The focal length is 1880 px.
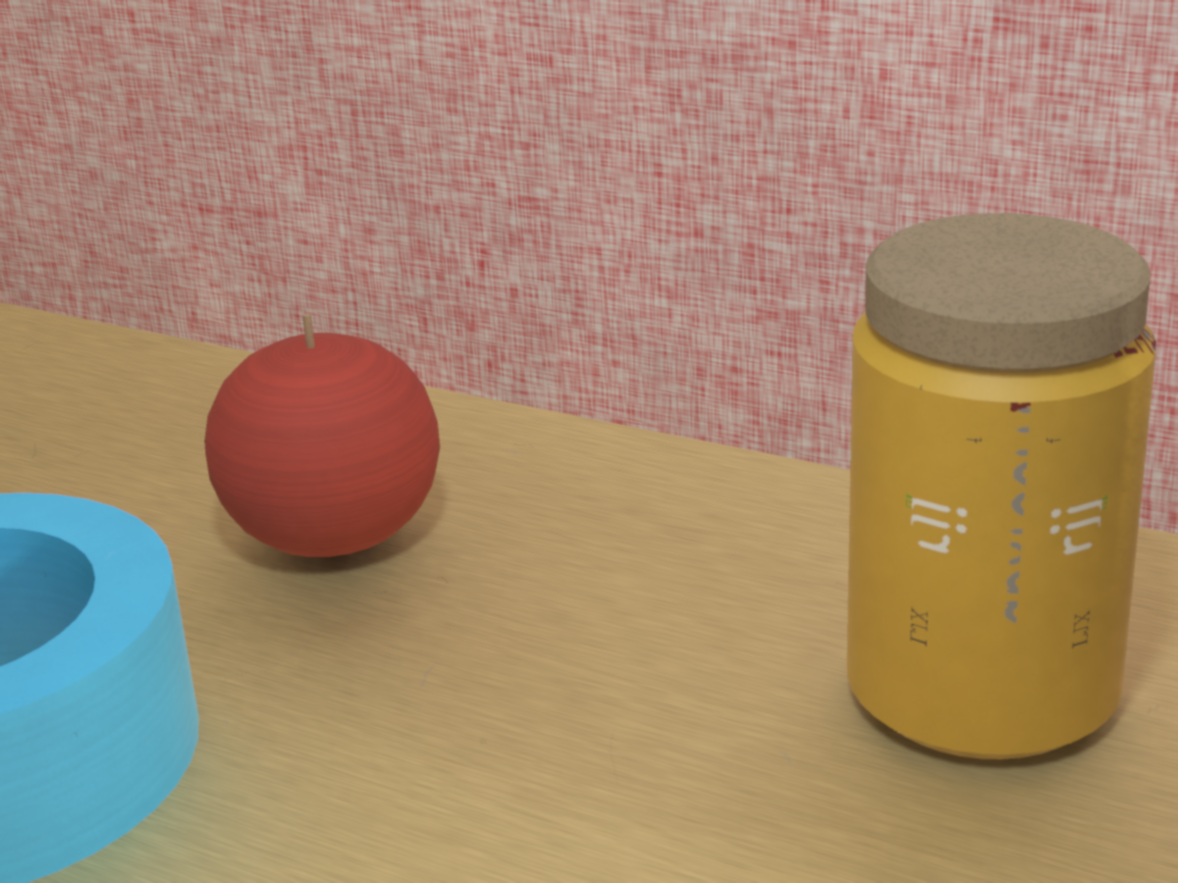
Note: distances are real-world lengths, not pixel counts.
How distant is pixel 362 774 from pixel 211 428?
13.0 cm

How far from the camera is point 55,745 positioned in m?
0.440

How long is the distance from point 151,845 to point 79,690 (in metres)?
0.047

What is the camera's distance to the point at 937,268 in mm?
440

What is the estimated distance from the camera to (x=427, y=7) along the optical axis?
2.653 feet

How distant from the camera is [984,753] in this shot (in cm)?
46.6

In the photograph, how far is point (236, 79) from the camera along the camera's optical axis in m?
0.877

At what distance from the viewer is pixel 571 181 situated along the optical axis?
31.96 inches

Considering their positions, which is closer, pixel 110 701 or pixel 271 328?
pixel 110 701

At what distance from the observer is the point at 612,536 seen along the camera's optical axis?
22.90 inches

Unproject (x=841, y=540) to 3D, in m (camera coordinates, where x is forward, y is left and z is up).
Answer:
(0.573, -0.077, -0.030)

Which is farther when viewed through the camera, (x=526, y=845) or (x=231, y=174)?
(x=231, y=174)

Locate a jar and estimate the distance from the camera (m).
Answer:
(996, 480), 0.431 m

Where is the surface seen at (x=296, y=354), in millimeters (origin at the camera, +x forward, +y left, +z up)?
(555, 86, 26)

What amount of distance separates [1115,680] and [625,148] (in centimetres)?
38.6

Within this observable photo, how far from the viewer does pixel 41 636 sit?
1.709 feet

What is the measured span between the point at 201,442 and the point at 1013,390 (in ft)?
1.069

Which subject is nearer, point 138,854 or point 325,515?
point 138,854
